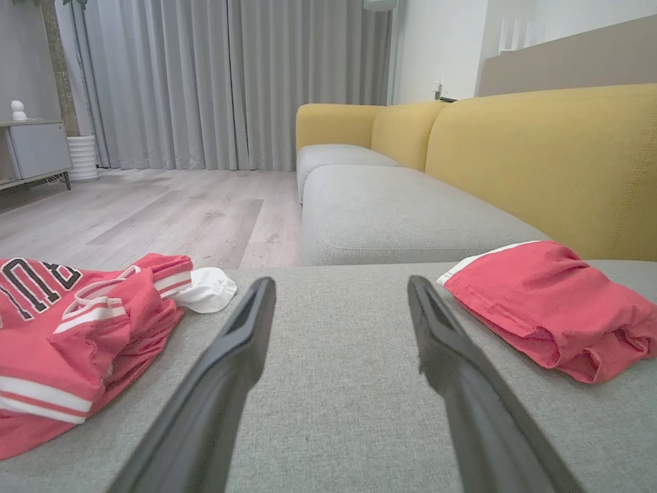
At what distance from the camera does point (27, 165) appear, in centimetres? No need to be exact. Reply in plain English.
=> It's roughly 212 cm from the lens.
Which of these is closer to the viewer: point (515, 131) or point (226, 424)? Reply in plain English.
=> It's point (226, 424).
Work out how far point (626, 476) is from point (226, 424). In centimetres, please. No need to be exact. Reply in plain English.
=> My estimate is 26 cm.
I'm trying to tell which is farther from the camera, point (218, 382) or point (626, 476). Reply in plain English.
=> Farther: point (626, 476)
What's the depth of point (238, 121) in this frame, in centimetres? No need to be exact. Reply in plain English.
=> It's about 351 cm away.
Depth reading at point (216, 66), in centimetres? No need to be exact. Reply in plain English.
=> It's about 333 cm away.
